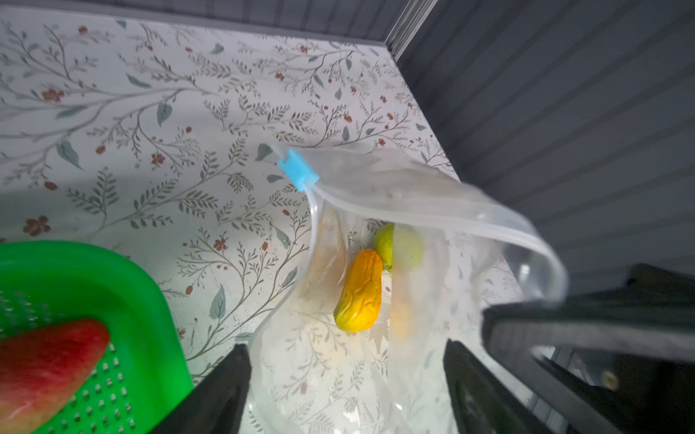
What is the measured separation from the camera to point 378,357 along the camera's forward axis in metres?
0.309

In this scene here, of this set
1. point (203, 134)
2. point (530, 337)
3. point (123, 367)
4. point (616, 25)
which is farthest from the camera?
point (616, 25)

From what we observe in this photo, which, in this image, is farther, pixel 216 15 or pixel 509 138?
pixel 509 138

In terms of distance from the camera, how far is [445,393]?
33.2 centimetres

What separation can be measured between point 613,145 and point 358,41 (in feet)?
1.628

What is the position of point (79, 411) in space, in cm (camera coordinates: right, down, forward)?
(-20.4, 13.8, 18.5)

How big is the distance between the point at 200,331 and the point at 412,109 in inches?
20.76

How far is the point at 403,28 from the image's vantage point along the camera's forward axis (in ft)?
1.935

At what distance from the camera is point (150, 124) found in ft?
0.921

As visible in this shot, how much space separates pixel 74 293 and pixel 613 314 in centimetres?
29.1

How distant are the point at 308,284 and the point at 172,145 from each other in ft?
0.723

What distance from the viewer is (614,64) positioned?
0.363m

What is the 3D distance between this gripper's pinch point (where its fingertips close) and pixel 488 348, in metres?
0.057

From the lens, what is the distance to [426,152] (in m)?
0.506

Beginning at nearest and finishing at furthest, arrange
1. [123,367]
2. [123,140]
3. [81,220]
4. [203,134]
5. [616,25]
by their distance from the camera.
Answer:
[123,367], [81,220], [123,140], [203,134], [616,25]

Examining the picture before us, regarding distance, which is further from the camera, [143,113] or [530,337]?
[143,113]

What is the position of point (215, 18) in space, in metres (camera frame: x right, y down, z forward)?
(-0.217, -0.304, 0.398)

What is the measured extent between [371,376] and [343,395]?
0.040 metres

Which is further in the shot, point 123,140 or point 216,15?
point 216,15

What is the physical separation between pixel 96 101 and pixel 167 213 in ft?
0.458

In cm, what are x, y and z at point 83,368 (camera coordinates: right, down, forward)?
(-19.0, 10.2, 17.4)

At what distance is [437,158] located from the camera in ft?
1.695

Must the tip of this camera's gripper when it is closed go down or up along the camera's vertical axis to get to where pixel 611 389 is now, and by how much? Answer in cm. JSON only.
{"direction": "down", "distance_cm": 1.7}

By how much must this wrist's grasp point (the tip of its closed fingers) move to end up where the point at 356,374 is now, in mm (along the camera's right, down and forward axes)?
(12, 124, 195)

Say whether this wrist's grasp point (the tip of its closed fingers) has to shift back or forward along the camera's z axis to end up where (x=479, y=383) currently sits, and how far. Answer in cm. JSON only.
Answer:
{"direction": "back", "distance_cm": 2.2}

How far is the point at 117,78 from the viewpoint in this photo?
0.282 m

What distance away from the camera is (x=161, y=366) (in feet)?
0.487
